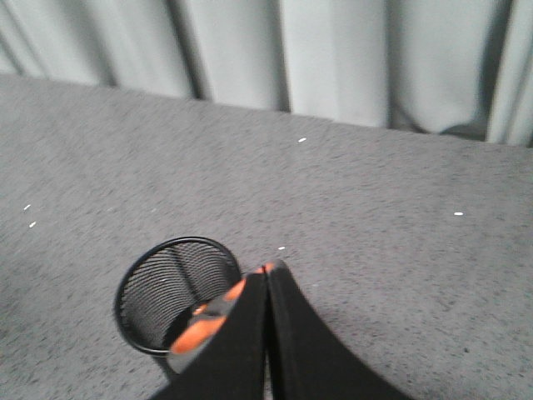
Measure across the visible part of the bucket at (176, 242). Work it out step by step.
Actual span ≈ 8.6 cm
Opposite edges: (129, 344), (210, 240)
Span in the image = sqrt((210 - 129)^2 + (344 - 240)^2) = 132 px
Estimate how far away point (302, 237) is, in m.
0.414
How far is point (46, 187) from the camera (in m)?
0.509
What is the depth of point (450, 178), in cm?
44.2
